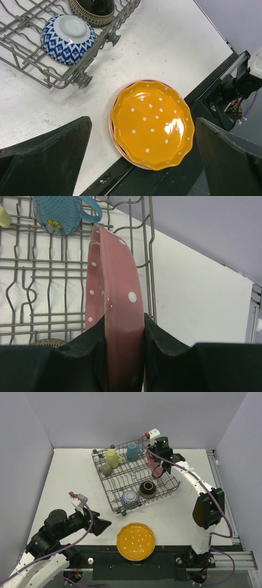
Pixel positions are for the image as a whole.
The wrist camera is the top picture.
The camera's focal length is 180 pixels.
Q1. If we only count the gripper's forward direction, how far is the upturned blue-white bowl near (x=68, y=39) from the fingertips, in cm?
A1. 22.5 centimeters.

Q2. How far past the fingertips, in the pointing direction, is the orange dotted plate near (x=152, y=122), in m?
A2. 0.130 meters.

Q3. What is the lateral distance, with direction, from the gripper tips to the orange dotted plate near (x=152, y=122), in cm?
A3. 1.2 centimeters to the right.

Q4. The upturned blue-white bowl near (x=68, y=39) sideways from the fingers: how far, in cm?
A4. 15.3 centimeters to the left.

